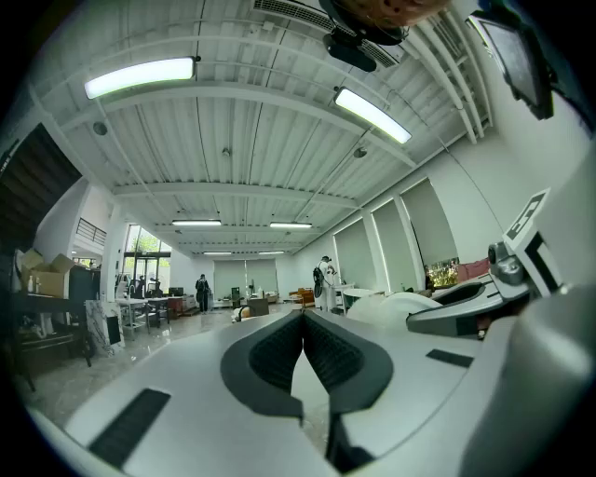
> The spot at pixel 329,220 — depth? I need it in feet. Answer in JSON.
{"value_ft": 15.0}
> how far away is the spot at pixel 197,146 from the camera in this shot
I need it in feet. Answer in JSON.
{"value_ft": 5.0}
> Estimate depth: the spot at pixel 382,284. I need it in feet. Answer in JSON.
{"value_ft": 10.3}
